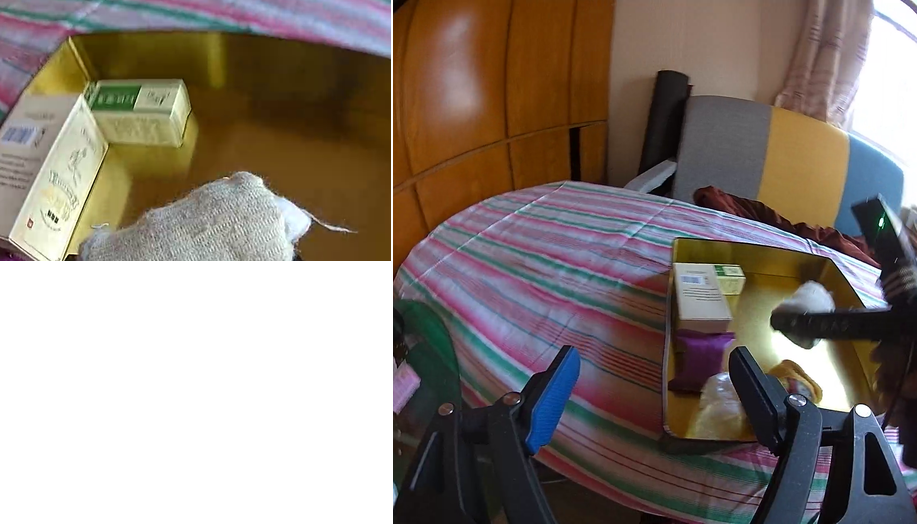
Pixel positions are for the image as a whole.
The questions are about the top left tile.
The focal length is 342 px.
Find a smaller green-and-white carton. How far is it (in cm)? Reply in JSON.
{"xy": [140, 112], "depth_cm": 20.8}
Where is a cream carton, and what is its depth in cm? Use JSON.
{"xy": [35, 186], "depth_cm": 16.5}
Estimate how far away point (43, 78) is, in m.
0.223
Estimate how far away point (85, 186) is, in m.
0.209
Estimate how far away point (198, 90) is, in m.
0.248
